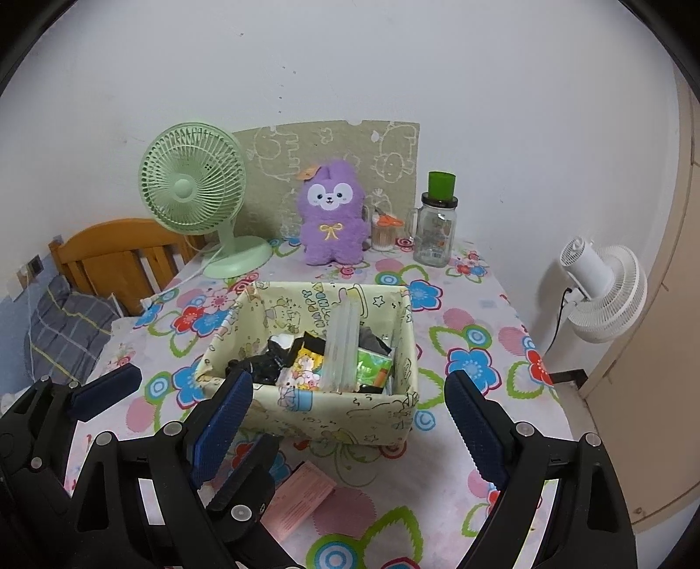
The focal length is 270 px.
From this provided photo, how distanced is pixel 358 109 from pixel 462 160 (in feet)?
0.839

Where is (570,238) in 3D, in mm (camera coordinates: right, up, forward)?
(658, 180, 579)

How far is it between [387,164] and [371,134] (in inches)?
3.11

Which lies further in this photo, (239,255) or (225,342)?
(239,255)

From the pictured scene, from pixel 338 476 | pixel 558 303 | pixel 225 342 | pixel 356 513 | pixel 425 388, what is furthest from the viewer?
pixel 558 303

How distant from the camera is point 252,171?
55.5cm

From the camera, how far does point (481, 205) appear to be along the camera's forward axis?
1.870ft

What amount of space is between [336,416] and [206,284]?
0.424 meters

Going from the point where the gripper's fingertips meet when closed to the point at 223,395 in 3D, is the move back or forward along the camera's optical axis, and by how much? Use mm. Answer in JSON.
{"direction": "back", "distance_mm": 41}

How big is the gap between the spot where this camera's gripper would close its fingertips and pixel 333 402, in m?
0.076

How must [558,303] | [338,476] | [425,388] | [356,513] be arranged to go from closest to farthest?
[356,513], [338,476], [425,388], [558,303]

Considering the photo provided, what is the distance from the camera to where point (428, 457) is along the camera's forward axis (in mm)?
234

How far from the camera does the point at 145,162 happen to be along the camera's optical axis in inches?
12.74

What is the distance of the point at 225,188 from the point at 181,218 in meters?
0.100

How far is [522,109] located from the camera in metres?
0.406

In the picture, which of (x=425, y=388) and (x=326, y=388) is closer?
(x=326, y=388)

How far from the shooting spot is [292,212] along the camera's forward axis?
61.7cm

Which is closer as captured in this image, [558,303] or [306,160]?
[306,160]

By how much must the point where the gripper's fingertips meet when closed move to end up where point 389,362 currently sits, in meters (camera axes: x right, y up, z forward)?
(0.039, -0.024, 0.124)

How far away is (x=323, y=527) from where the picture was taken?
180mm

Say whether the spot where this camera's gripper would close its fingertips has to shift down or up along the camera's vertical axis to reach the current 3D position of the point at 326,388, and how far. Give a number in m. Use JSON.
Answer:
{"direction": "down", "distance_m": 0.040}

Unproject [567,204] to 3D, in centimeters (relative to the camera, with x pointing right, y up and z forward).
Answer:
(60.4, 26.3, 52.2)

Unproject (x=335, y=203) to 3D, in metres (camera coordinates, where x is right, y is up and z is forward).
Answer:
(-0.024, 0.186, 0.500)

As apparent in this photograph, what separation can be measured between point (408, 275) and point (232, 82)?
0.583 meters

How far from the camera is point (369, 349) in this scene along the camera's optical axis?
27.9 cm

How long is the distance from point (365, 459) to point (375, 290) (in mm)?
185

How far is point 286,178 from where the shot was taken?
1.853 feet
